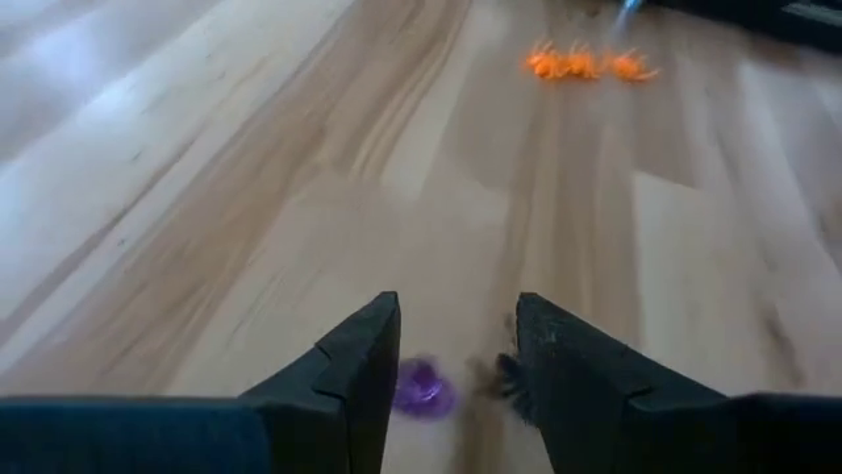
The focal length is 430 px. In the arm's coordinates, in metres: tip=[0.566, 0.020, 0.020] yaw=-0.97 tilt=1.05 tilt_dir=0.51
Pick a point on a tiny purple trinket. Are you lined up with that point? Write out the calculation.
Tiny purple trinket: at (424, 387)
Going straight down, the gripper lands at: (445, 355)
Gap right in the picture ≈ -0.007 m
Gap up in the picture ≈ -0.011 m
Picture right, in the arm's axes = (cos(yaw), sin(yaw)) = (cos(-0.97), sin(-0.97)) = (0.565, -0.825)
Picture up, in the arm's axes = (-sin(yaw), cos(yaw)) = (0.825, 0.565)
Move = gap right × picture right + gap up × picture up = -0.007 × (0.565, -0.825) + (-0.011) × (0.825, 0.565) = (-0.013, 0.000) m
Goal = tip + move = (0.566, 0.020) + (-0.013, 0.000) = (0.553, 0.020) m
Distance to move = √((-0.013)² + 0.000²) = 0.013 m
Lined up (within 0.02 m)? 0.013 < 0.02, so yes
